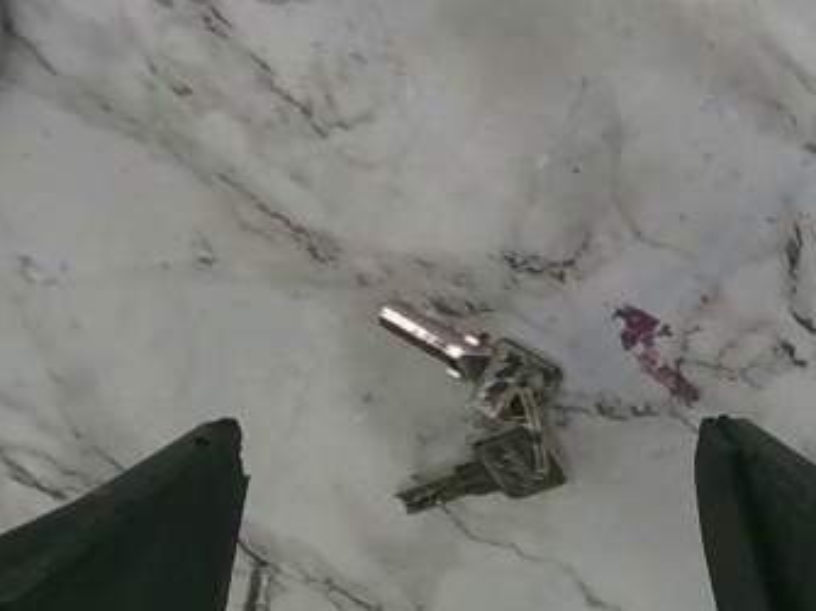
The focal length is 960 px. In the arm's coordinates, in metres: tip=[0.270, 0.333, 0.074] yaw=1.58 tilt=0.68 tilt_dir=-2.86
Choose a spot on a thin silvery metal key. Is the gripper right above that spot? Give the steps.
Thin silvery metal key: pixel (507, 461)
Going straight down, the gripper lands at: (540, 350)
Error right in the image ~ -0.007 m
Error up in the image ~ -0.025 m
Image right, in the arm's axes = (cos(yaw), sin(yaw)) = (cos(1.58), sin(1.58)) = (-0.009, 1.000)
Image up, in the arm's axes = (-sin(yaw), cos(yaw)) = (-1.000, -0.009)
Move = error right * image right + error up * image up = -0.007 * (-0.009, 1.000) + (-0.025) * (-1.000, -0.009) = (0.025, -0.007) m
New position = tip + move = (0.270, 0.333) + (0.025, -0.007) = (0.295, 0.326) m
Length of the move = sqrt(0.025**2 + (-0.007)**2) = 0.026 m
Lined up (within 0.02 m)? 0.026 >= 0.02, so no
